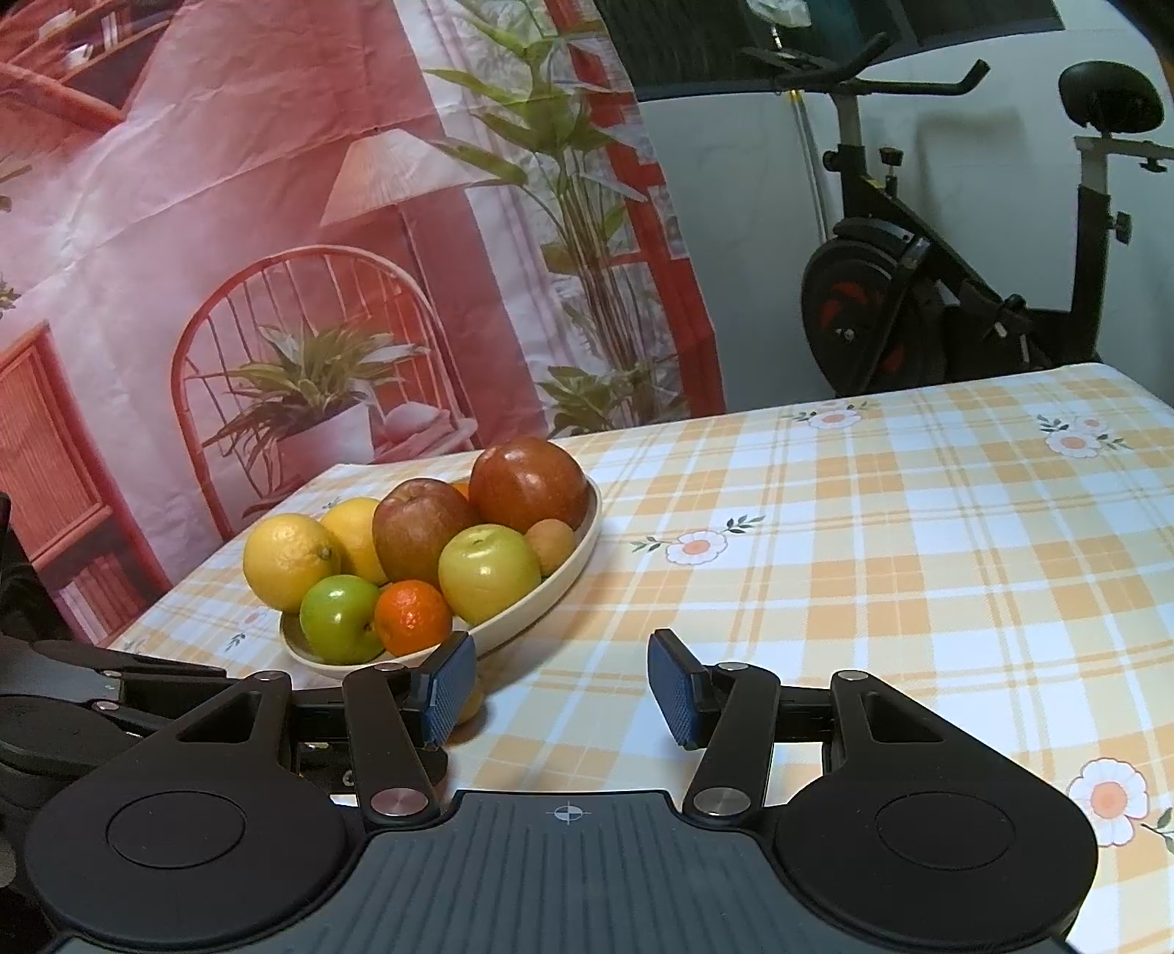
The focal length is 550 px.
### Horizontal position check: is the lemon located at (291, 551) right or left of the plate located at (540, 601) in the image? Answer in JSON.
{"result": "left"}

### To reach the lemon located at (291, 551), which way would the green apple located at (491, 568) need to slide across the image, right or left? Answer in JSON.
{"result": "left"}

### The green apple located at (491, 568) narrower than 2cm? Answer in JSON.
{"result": false}

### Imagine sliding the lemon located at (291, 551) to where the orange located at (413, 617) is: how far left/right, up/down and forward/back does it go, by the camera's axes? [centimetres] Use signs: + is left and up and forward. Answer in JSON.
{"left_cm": -7.7, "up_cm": -2.6, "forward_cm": -3.2}

